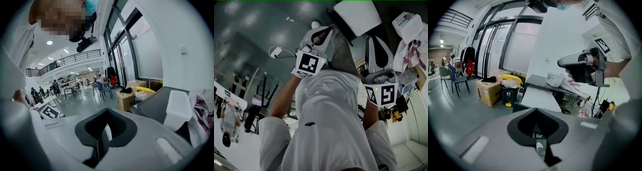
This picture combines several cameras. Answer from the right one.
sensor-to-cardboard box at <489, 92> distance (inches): 28
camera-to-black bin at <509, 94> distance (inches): 36
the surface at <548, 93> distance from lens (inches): 13
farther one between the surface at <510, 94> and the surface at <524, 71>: surface at <524, 71>
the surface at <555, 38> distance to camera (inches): 36
